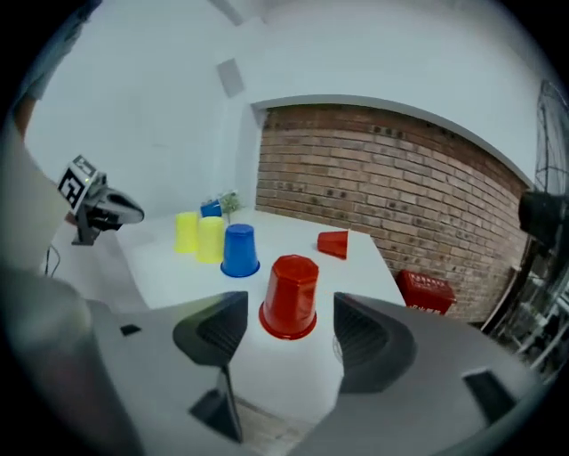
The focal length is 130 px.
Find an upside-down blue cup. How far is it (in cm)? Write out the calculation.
Position in the image: (239, 249)
Endpoints: (224, 250), (255, 250)
Span in the image = 255 - 224 = 31 px
Actual span: about 5.1 cm
Distance from the camera = focal length * actual span / span in the image = 130 * 5.1 / 31 = 21.4 cm
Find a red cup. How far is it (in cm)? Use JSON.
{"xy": [290, 297], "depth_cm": 10.9}
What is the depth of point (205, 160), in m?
0.660
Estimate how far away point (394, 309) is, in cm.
5.4
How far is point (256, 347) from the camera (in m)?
0.106
